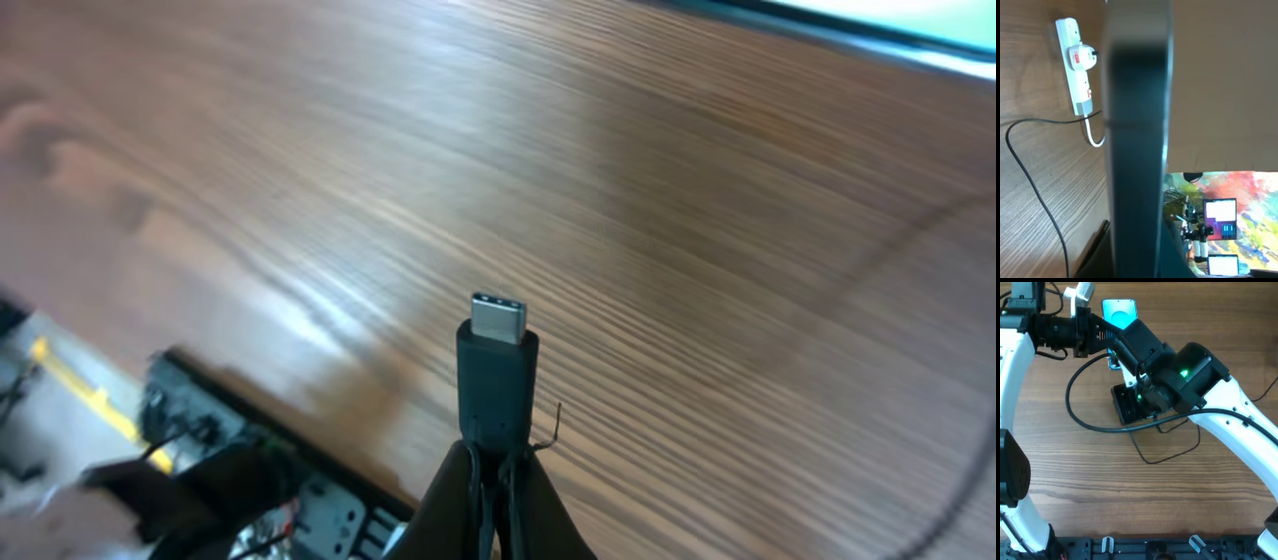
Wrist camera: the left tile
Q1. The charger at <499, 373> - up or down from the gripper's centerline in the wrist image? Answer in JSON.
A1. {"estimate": "up"}

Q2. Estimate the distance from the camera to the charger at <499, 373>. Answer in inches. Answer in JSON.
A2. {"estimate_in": 3.0}

